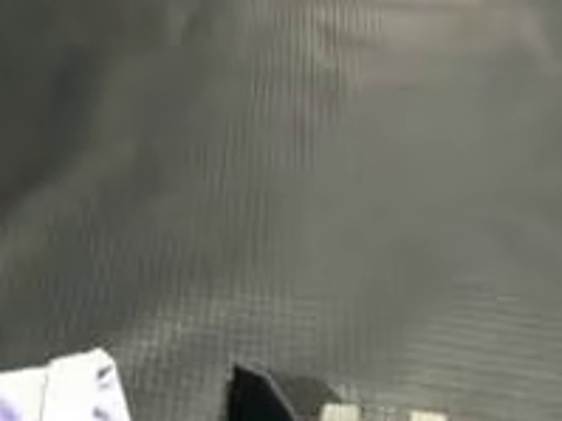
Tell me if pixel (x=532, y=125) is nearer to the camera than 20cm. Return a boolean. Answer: False
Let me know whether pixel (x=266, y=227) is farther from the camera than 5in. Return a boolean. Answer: True
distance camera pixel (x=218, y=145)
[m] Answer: 0.30m.
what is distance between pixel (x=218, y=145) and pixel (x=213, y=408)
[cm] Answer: 10cm.
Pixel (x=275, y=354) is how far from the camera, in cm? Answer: 25cm.
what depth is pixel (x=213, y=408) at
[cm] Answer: 23cm.
